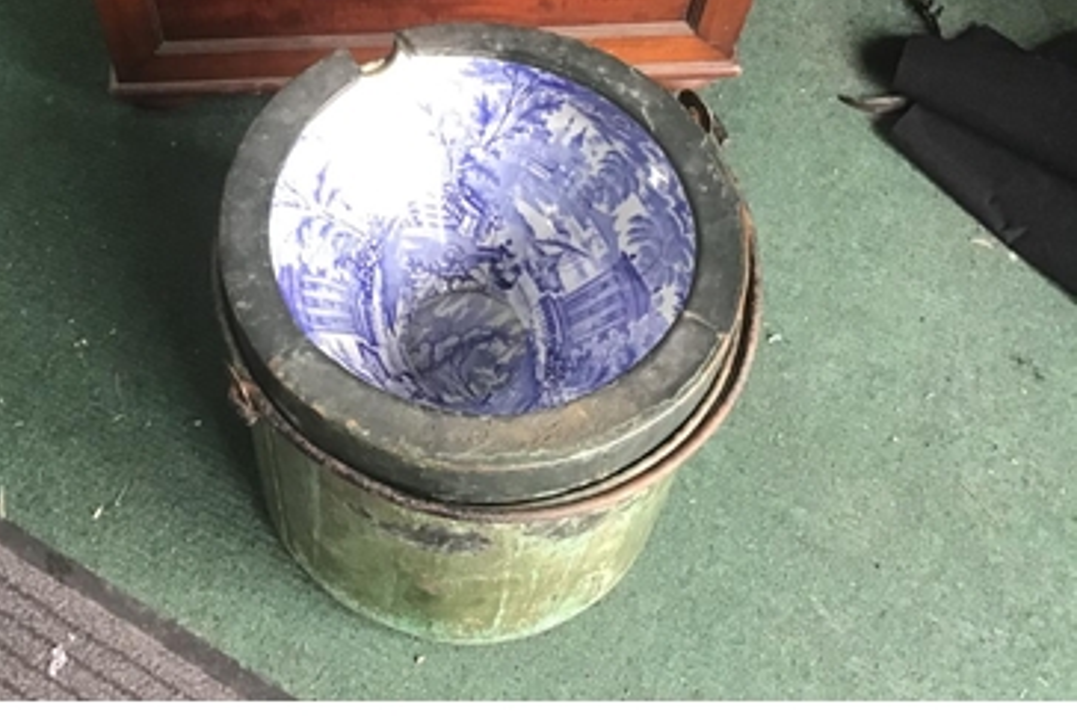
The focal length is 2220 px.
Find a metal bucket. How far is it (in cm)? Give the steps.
Pixel: (471, 471)
Endpoints: (300, 560), (732, 187)
Apparent size = √((732 − 300)² + (560 − 187)²) = 571 px
Actual size ≈ 28.7 cm
Distance = focal length × actual size / apparent size = 2220 × 28.7 / 571 = 111.6 cm
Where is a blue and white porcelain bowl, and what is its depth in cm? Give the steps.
Pixel: (480, 235)
Endpoints: (270, 202), (693, 270)
Apparent size = √((693 − 270)² + (270 − 202)²) = 428 px
Actual size ≈ 24.3 cm
Distance = focal length × actual size / apparent size = 2220 × 24.3 / 428 = 126.0 cm
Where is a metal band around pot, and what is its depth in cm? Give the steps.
Pixel: (454, 433)
Endpoints: (229, 303), (738, 309)
Apparent size = √((738 − 229)² + (309 − 303)²) = 509 px
Actual size ≈ 24.9 cm
Distance = focal length × actual size / apparent size = 2220 × 24.9 / 509 = 108.6 cm
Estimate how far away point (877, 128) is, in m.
1.516
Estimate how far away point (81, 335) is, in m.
1.430
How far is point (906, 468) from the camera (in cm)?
136.8
